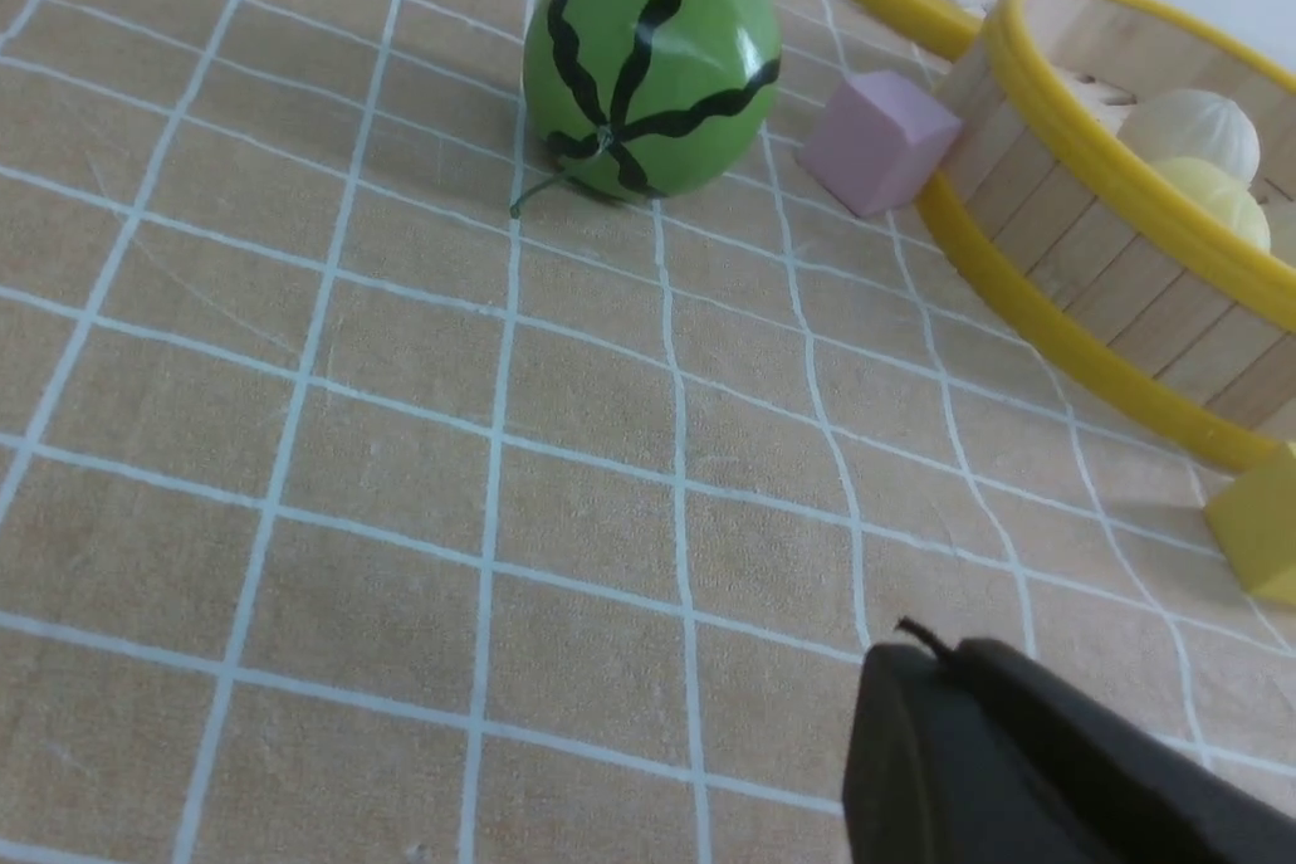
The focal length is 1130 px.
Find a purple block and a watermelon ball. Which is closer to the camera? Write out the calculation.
Purple block: pixel (885, 131), depth ~ 38.9 cm
Watermelon ball: pixel (650, 47), depth ~ 30.1 cm
Comparison: 30.1 < 38.9
Answer: watermelon ball
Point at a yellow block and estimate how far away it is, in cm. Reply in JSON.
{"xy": [1253, 506], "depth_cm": 34.7}
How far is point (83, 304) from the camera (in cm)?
24.8
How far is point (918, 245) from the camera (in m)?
0.41
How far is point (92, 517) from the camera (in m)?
0.21
